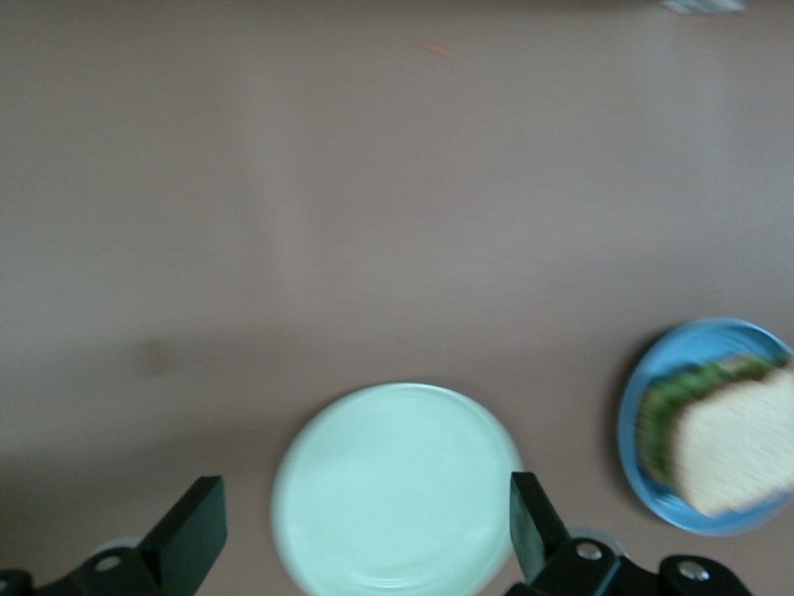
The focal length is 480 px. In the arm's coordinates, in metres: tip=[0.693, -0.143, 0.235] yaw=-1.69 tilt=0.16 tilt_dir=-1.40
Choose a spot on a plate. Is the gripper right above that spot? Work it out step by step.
Plate: at (390, 503)
Where the gripper would land: (345, 366)
Gap right in the image: about 0.034 m
Gap up in the image: about -0.118 m
Image right, in the arm's axes = (cos(yaw), sin(yaw)) = (cos(-1.69), sin(-1.69)) = (-0.119, -0.993)
Image up, in the arm's axes = (-sin(yaw), cos(yaw)) = (0.993, -0.119)
Move = gap right * image right + gap up * image up = 0.034 * (-0.119, -0.993) + (-0.118) * (0.993, -0.119) = (-0.121, -0.020) m
Goal = tip + move = (0.693, -0.143) + (-0.121, -0.020) = (0.572, -0.163) m
Distance to move = sqrt((-0.121)^2 + (-0.020)^2) = 0.123 m
Lined up (within 0.02 m)? 0.123 >= 0.02, so no
